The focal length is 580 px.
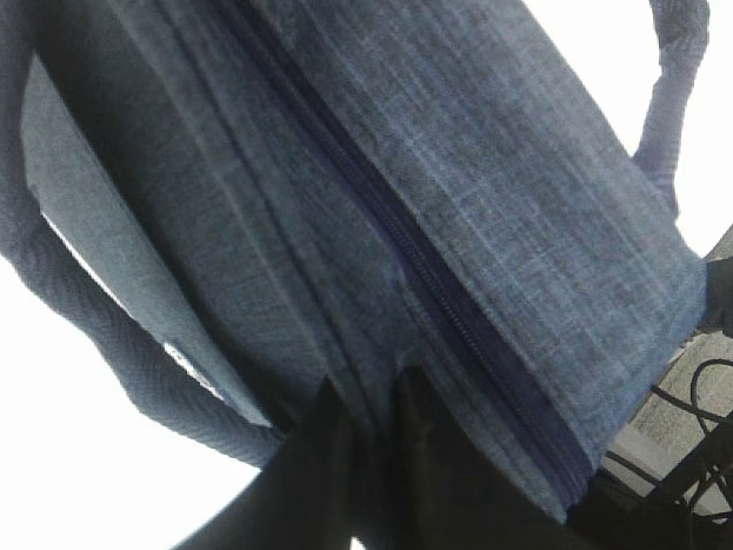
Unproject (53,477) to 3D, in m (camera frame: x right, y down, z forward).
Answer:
(-0.140, 0.091, 0.264)

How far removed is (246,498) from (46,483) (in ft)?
0.773

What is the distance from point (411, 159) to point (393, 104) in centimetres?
1.1

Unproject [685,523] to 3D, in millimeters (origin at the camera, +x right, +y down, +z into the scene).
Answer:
(253, 197, 468)

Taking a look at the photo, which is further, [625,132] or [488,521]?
[625,132]

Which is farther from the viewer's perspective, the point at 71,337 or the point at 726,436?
the point at 726,436

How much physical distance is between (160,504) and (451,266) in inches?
9.10

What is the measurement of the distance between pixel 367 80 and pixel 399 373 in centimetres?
5.6

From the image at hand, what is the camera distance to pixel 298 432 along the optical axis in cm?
9.3

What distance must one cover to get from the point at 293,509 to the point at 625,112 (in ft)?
1.095

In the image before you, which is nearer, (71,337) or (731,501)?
(71,337)

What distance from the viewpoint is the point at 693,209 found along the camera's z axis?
14.43 inches

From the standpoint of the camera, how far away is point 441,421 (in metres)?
0.096

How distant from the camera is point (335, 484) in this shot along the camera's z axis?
0.080 metres

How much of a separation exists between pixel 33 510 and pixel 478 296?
0.811ft

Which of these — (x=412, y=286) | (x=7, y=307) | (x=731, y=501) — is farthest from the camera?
(x=731, y=501)

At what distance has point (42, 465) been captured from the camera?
0.262 metres

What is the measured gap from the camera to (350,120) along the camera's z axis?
4.22 inches

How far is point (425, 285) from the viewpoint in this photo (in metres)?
0.110

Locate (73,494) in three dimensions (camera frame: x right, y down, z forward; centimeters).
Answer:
(-13.3, 9.9, 26.7)

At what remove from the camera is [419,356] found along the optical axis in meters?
0.112

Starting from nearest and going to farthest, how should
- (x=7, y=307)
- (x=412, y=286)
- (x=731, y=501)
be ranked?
1. (x=412, y=286)
2. (x=7, y=307)
3. (x=731, y=501)

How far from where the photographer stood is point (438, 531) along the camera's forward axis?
6.7 cm
